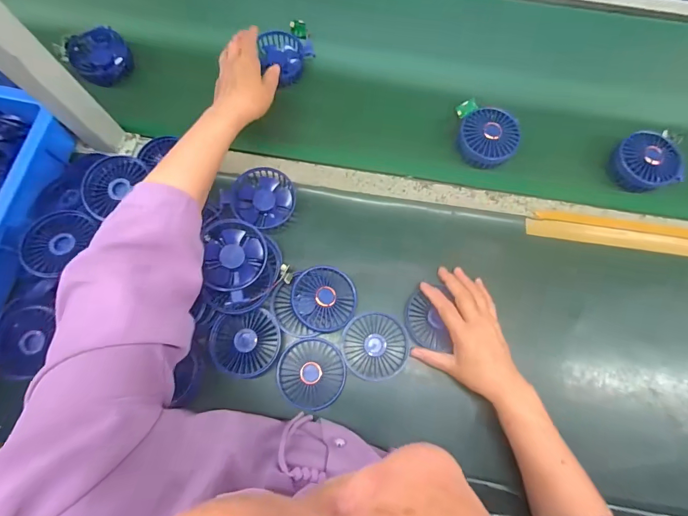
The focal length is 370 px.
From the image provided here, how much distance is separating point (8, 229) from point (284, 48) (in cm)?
45.5

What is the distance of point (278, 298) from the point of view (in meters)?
0.48

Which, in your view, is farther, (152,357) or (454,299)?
(454,299)

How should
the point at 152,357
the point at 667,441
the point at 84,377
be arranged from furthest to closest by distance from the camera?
the point at 667,441 → the point at 152,357 → the point at 84,377

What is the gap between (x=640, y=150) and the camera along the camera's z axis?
20.26 inches

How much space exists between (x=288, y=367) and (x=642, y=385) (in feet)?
1.53

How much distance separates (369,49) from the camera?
2.371 ft

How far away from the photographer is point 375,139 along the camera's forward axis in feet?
2.37

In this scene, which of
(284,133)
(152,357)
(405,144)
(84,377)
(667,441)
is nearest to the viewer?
(84,377)

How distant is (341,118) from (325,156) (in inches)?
3.04

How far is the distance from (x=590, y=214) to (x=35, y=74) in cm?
71.5

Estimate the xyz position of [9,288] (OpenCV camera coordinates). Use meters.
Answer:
(-0.422, 0.038, 0.465)

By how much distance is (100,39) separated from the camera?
569mm

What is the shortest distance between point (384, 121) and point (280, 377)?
1.676 feet

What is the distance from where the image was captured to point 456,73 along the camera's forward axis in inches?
27.60

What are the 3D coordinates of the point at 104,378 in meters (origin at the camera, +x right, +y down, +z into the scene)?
(-0.173, 0.087, 0.266)

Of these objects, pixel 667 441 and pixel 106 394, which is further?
pixel 667 441

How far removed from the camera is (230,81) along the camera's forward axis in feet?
1.49

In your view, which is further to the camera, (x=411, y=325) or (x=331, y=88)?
(x=331, y=88)

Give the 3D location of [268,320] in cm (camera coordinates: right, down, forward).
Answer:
(-9.8, 8.1, 47.4)

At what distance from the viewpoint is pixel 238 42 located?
480mm

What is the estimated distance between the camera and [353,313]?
0.50 meters

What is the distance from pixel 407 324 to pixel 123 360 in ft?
1.07
